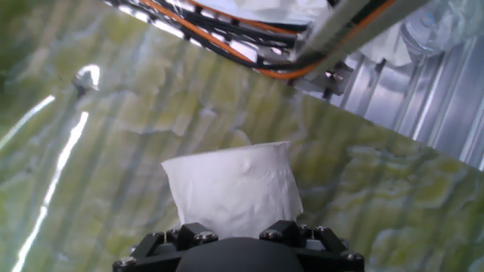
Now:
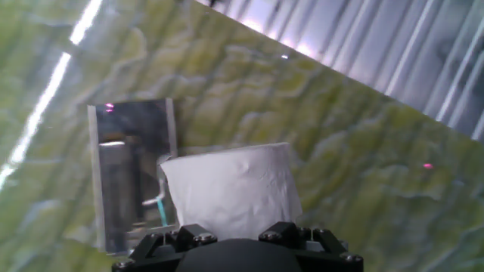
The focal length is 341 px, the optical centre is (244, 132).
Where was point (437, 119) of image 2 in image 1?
out of view
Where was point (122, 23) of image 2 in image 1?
[226, 126]
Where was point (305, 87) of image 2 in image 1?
[451, 194]
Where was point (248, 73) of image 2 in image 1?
[379, 180]
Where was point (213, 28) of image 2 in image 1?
[334, 126]
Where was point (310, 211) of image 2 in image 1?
out of view
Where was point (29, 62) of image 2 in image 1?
[117, 179]
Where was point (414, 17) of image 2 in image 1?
out of view
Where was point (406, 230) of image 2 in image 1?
out of view
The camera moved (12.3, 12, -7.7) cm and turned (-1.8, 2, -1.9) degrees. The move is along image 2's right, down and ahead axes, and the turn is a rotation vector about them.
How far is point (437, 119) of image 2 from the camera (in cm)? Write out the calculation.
In image 1: out of view, so can't triangulate
Estimated depth ≈ 46.3 cm
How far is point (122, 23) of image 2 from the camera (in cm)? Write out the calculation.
In image 1: (226, 126)
Lens distortion: small
With the camera's turn undone = (226, 126) rotated by (1.8, -2, 1.9) degrees = (214, 114)
Shift in x = 214 - 122 = 92 px
Pixels from centre = 214 - 244 = -30 px
Depth = (focal length × move right - pixels from centre × move ahead) / shift = (341 × 12.3 - (-30) × (-7.7)) / 92 = (4194.3 - 231) / 92 = 3963.3 / 92 = 43.1 cm
